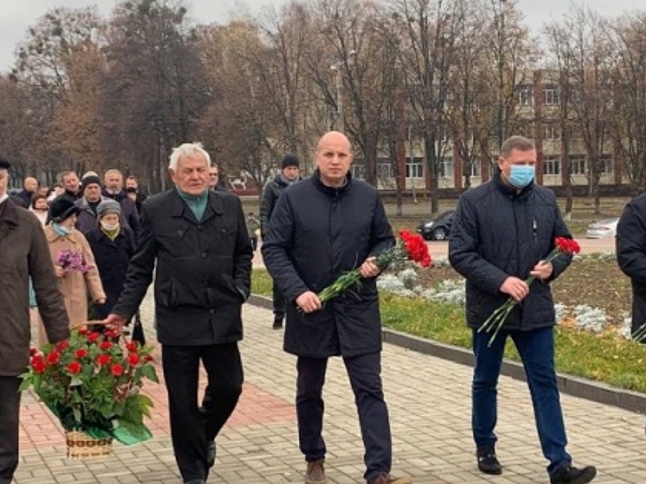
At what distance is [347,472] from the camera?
7333 mm

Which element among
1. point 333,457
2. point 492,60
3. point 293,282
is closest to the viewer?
point 293,282

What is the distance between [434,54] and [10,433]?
57285mm

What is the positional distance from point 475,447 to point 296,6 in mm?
58465

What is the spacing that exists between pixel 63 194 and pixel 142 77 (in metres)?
57.4

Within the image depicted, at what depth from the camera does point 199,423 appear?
6862mm

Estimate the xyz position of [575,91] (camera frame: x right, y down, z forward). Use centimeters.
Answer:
(1467, -872, 6906)

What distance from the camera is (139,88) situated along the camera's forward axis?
67.3m

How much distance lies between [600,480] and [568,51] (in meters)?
66.2

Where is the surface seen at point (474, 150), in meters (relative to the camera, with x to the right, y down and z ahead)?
(8.14, -4.95, 64.30)

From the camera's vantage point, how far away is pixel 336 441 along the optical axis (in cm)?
829

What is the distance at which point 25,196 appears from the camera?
23.1m

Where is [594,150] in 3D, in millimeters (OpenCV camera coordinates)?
(15617, -5281, 68577)

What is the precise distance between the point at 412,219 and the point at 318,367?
56.6 metres

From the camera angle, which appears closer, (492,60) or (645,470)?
(645,470)

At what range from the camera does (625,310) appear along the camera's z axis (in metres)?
15.7

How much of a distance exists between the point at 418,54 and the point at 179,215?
57651 millimetres

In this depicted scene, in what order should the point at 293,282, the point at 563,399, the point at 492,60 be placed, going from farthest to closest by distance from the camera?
the point at 492,60 > the point at 563,399 > the point at 293,282

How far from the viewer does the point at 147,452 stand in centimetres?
807

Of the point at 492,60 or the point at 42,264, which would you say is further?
the point at 492,60

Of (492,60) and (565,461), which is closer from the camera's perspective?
(565,461)

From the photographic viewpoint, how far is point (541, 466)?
740 cm

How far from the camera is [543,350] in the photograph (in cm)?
685
